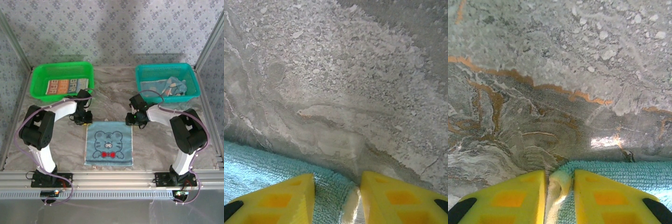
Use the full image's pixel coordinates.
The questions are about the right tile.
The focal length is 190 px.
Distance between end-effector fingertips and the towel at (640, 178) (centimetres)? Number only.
4.1
